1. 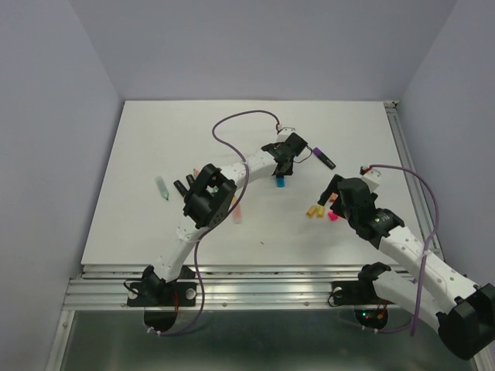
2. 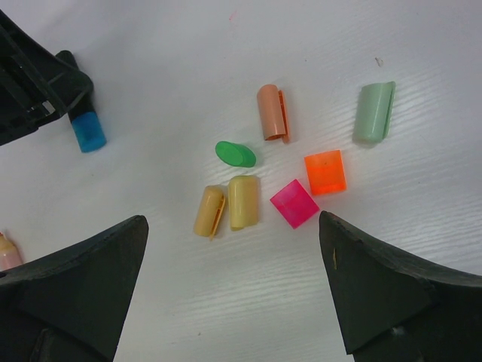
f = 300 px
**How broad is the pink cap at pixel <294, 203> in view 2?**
1.0 inches

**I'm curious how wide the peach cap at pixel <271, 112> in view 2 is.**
0.8 inches

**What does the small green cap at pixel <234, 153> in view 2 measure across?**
0.7 inches

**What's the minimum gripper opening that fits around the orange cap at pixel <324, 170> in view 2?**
1.0 inches

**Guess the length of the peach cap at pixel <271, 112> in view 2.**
1.6 inches

